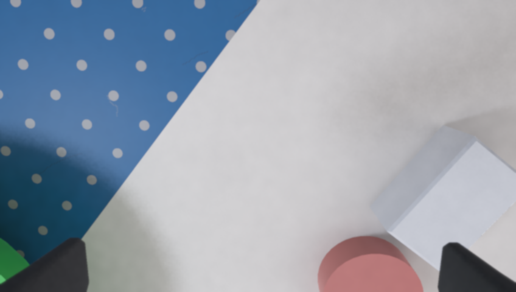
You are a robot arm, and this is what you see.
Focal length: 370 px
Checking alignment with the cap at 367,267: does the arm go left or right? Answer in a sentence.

To center on the cap at 367,267, the arm must translate right.

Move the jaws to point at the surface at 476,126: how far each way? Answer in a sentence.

To aim the arm at the surface at 476,126, jog it 4.3 inches right and 0.9 inches up.

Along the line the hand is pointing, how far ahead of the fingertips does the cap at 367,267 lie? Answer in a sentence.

Counting only the direction the gripper points, the cap at 367,267 is ahead of the jaw tips by 3.2 inches.

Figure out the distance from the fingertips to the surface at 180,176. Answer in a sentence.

Right now, the surface at 180,176 is 4.4 inches from the gripper tips.

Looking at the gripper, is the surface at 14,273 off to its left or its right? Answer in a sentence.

In this image, the surface at 14,273 sits on the gripper's left.

